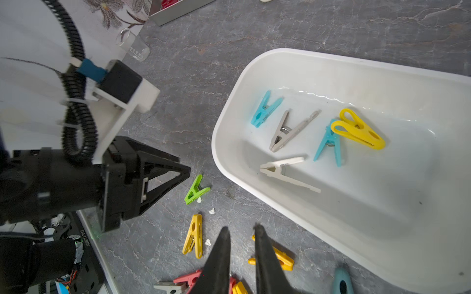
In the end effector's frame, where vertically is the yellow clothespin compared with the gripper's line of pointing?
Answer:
About 16mm up.
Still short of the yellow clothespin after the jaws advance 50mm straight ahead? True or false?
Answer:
true
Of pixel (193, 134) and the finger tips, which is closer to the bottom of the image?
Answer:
The finger tips are closer to the bottom edge than pixel (193, 134).
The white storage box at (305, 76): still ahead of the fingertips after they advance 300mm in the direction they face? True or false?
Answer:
false
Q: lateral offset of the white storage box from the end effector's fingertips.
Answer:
Just about 86mm right.
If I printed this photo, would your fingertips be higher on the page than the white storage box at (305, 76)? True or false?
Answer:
False.
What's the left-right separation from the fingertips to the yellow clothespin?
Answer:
I'd say 131mm right.
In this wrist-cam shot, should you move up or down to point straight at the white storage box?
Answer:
Shift up, then it points at the white storage box.
